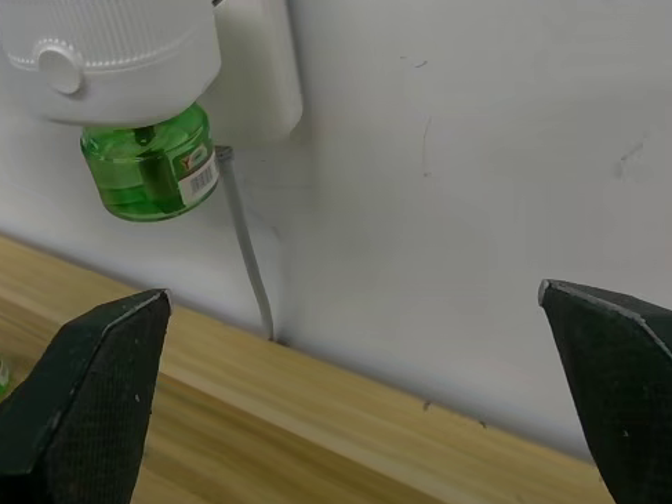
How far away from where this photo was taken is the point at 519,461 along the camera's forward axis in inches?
11.97

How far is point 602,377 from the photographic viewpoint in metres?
0.084

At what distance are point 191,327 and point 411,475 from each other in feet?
0.588

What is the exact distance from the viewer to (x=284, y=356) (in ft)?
1.177

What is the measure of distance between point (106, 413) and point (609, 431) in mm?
72

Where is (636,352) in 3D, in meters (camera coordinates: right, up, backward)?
(0.042, -0.014, -0.076)

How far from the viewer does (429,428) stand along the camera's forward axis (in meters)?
0.323

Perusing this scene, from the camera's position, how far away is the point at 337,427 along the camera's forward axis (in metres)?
0.327

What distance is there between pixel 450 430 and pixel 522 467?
0.140 ft

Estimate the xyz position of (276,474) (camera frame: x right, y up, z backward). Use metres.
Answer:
(-0.035, -0.128, -0.310)

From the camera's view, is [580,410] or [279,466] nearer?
[580,410]

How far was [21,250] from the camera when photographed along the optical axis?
0.494m

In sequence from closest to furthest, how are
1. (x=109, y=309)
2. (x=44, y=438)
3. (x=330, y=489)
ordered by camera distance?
1. (x=44, y=438)
2. (x=109, y=309)
3. (x=330, y=489)

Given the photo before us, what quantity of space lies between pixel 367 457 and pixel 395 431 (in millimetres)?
23

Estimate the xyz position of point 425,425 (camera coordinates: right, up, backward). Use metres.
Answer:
(0.053, -0.103, -0.323)

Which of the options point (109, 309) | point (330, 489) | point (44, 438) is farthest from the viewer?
point (330, 489)

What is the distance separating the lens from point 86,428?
0.215ft

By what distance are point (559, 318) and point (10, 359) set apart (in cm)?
40.8

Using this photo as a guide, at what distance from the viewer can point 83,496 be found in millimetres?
64

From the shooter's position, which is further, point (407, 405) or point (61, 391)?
point (407, 405)

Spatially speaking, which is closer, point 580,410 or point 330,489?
point 580,410

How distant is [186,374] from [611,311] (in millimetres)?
321

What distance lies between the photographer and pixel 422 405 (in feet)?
1.090
